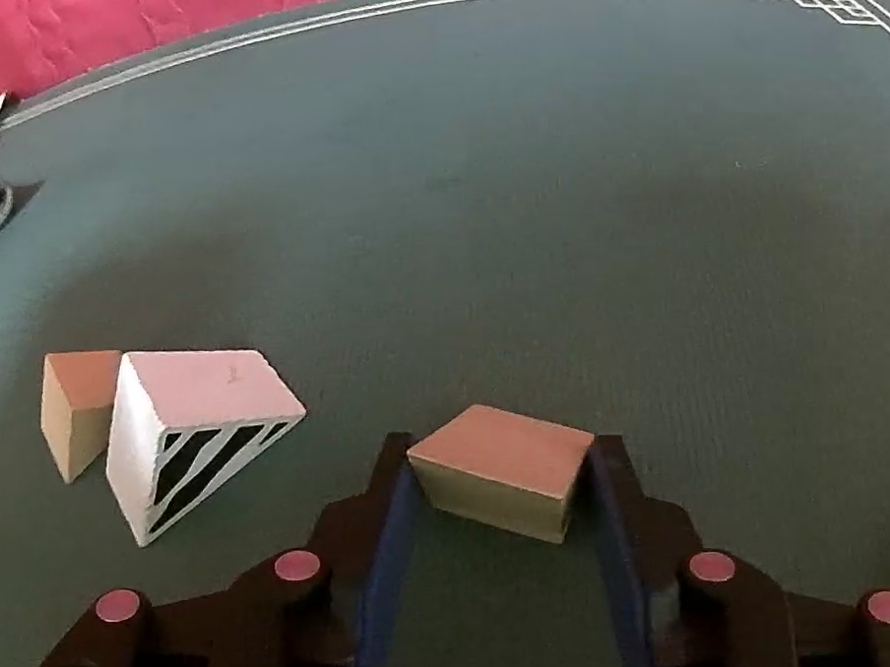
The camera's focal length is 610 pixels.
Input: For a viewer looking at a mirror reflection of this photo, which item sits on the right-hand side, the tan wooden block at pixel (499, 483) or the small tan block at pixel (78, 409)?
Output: the small tan block
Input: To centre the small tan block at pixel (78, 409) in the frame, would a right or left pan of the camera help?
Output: left
